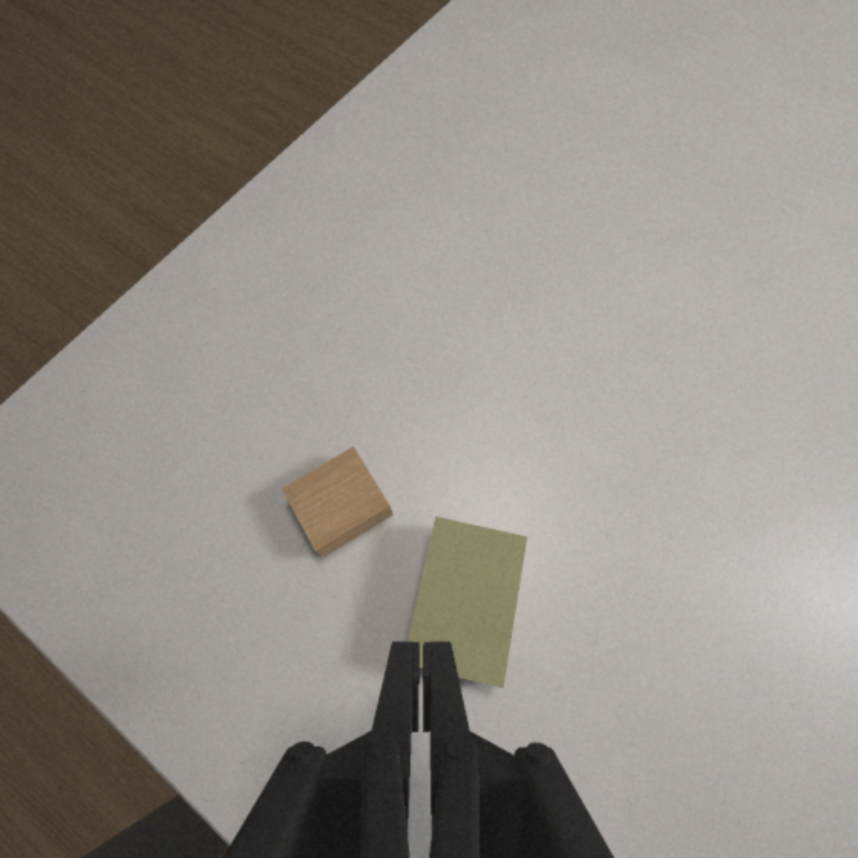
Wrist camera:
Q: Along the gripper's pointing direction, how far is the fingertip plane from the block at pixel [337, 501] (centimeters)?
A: approx. 13.0 cm
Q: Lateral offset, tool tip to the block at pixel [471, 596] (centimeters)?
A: 2.3 cm right
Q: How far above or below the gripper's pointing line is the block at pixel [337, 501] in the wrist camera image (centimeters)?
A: 2.0 cm up
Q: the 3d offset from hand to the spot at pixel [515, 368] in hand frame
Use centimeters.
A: 5.8 cm right; 9.2 cm up; 18.7 cm forward
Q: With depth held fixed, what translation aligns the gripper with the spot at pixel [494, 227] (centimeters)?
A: 5.0 cm right; 19.3 cm up
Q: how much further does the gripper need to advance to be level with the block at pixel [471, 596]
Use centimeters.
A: approx. 10.2 cm
